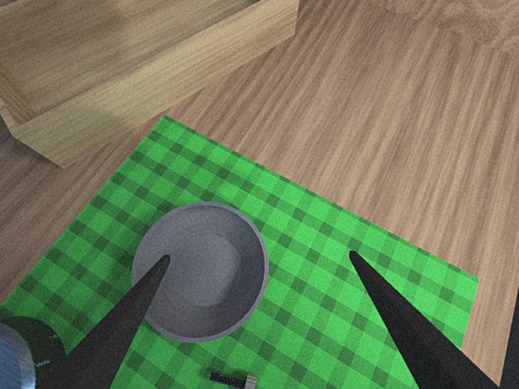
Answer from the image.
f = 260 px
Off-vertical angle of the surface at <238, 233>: 34°
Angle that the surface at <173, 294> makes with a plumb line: 38°
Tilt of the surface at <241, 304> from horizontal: 58°
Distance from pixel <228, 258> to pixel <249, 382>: 80 millimetres
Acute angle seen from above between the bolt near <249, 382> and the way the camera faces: 79°
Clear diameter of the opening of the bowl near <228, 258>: 84 millimetres
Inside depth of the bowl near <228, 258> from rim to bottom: 27 millimetres
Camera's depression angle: 70°
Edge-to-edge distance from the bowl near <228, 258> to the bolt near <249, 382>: 26 millimetres
